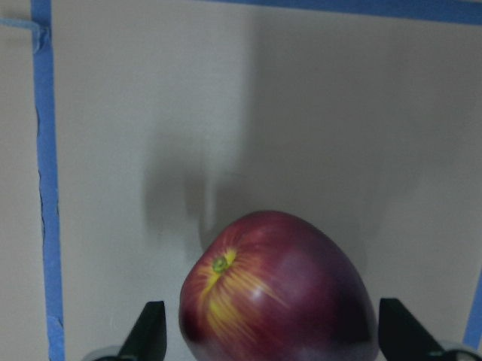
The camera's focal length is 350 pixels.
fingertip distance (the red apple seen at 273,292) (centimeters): 3.8
